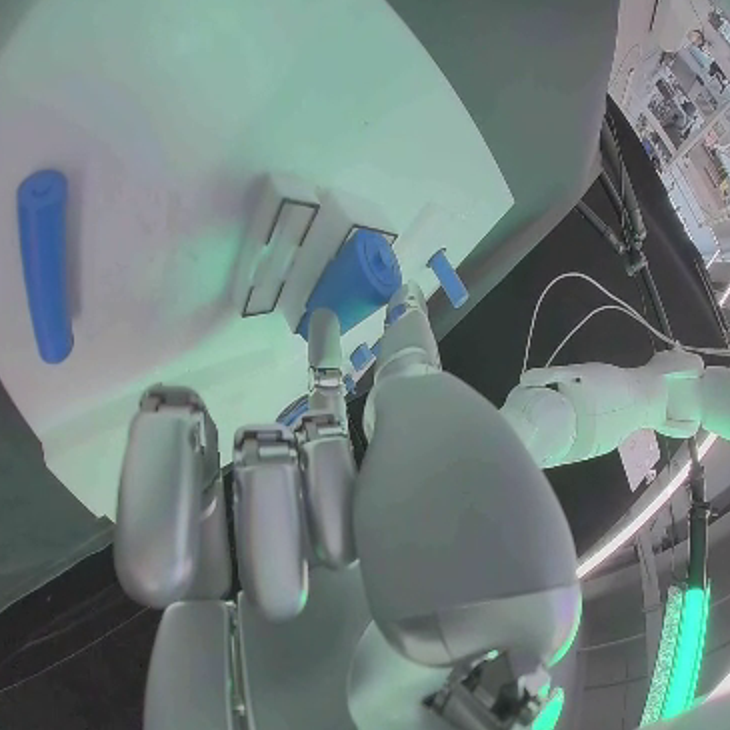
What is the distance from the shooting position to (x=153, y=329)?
0.100 m

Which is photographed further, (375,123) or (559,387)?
(559,387)

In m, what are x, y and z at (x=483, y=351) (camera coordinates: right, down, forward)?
(0.322, -0.035, 0.703)

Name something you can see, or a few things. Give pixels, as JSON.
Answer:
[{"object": "blue cylindrical rod", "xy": [41, 261]}]

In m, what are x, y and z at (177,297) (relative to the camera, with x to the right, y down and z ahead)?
(-0.079, -0.024, 0.098)

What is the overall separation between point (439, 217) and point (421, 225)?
19 millimetres

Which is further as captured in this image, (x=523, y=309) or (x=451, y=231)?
(x=523, y=309)

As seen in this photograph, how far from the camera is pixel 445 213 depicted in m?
0.186

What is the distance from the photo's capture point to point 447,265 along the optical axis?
0.218 metres

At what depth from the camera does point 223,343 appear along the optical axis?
0.476 ft

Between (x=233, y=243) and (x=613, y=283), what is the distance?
790 millimetres

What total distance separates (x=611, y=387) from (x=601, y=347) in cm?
40.1

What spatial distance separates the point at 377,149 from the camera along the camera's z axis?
0.107 meters

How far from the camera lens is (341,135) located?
92 mm

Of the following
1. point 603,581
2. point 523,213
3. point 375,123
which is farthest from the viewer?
point 603,581

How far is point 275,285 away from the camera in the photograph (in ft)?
0.396

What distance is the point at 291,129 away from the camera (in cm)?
7.8

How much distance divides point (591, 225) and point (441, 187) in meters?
0.653
